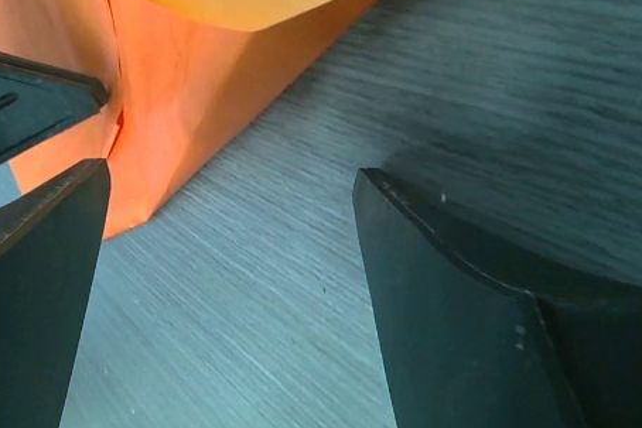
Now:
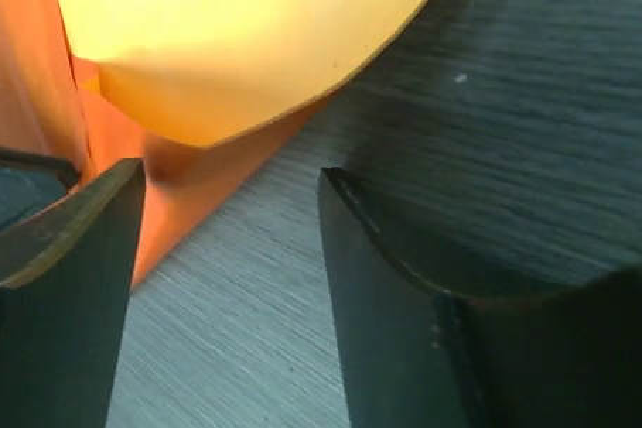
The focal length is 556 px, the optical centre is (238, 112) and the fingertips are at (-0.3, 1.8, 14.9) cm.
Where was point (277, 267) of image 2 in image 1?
[317, 183]
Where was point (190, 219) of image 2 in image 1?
[224, 133]
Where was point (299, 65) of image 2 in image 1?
out of view
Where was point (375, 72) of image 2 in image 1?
out of view
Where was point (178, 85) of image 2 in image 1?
out of view
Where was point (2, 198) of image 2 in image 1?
[31, 110]
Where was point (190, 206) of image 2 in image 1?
[227, 115]
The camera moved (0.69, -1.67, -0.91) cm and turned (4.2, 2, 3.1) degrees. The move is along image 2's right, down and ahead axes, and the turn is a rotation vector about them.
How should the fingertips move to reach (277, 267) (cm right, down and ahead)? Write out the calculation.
Same point in image 1: (317, 183)
Lens distortion: small
With the camera's turn undone = (317, 183) rotated by (-4.2, -2, -3.1) degrees = (303, 221)
Disparity in y = 221 - 267 = -46 px
Pixels from centre = 221 - 112 = 109 px
Depth = (focal length * move down - pixels from centre * move ahead) / disparity = (556 * (-1.67) - 109 * (-0.91)) / (-46) = (-928.52 - (-99.19)) / (-46) = -829.33 / (-46) = 18.0 cm
Right of the camera = (x - centre x) * depth / focal length = (277 - 238) * 18.0 / 556 = 1.3 cm
Down from the camera = (y - centre y) * depth / focal length = (267 - 112) * 18.0 / 556 = 5.0 cm
Offset = (right, down, depth) - fingertips = (1.3, 5.0, 18.0) - (-0.3, 1.8, 14.9) = (1.6, 3.2, 3.1) cm
Would closing now pinch that exact spot? no
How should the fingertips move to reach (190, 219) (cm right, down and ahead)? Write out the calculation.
Same point in image 1: (224, 133)
Lens distortion: small
With the camera's turn undone = (224, 133) rotated by (-4.2, -2, -3.1) degrees = (207, 175)
Disparity in y = 175 - 219 = -44 px
Pixels from centre = 175 - 112 = 63 px
Depth = (focal length * move down - pixels from centre * move ahead) / disparity = (556 * (-1.67) - 63 * (-0.91)) / (-44) = (-928.52 - (-57.33)) / (-44) = -871.19 / (-44) = 19.8 cm
Right of the camera = (x - centre x) * depth / focal length = (190 - 238) * 19.8 / 556 = -1.7 cm
Down from the camera = (y - centre y) * depth / focal length = (219 - 112) * 19.8 / 556 = 3.8 cm
Offset = (right, down, depth) - fingertips = (-1.7, 3.8, 19.8) - (-0.3, 1.8, 14.9) = (-1.4, 2.0, 4.9) cm
Would closing now pinch that exact spot? no
